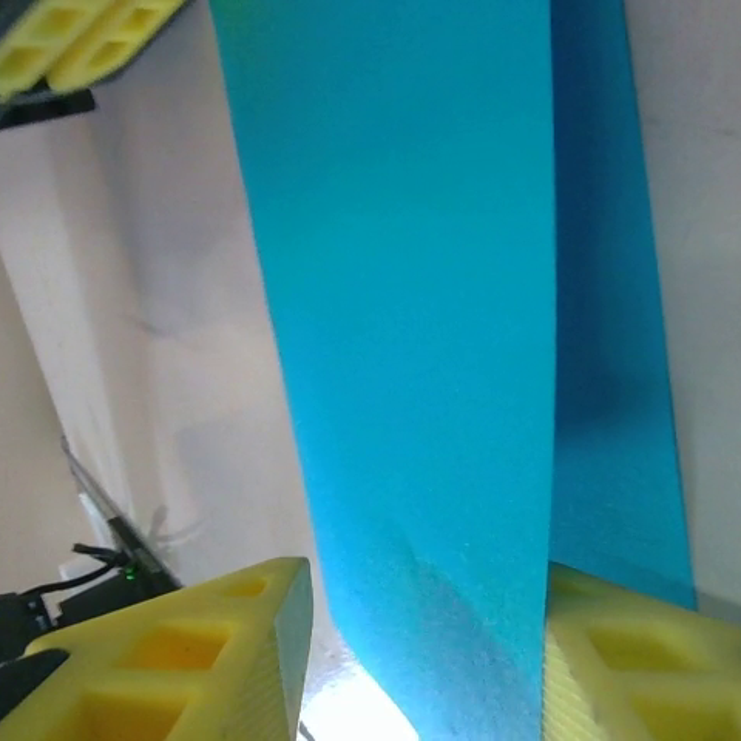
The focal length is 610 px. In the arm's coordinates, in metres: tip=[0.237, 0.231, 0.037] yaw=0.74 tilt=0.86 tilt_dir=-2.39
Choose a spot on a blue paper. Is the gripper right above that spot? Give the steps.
Blue paper: at (394, 130)
Where the gripper would land: (521, 513)
Gap right in the picture: about -0.026 m
Gap up in the picture: about 0.063 m
Picture right, in the arm's axes = (cos(yaw), sin(yaw)) = (cos(0.74), sin(0.74)) = (0.738, 0.674)
Picture up, in the arm's axes = (-sin(yaw), cos(yaw)) = (-0.674, 0.738)
Move = gap right * picture right + gap up * picture up = -0.026 * (0.738, 0.674) + 0.063 * (-0.674, 0.738) = (-0.062, 0.029) m
Target = tip + move = (0.237, 0.231) + (-0.062, 0.029) = (0.175, 0.260) m
Distance to move = sqrt((-0.062)^2 + 0.029^2) = 0.068 m
Lined up (within 0.02 m)? 0.068 >= 0.02, so no
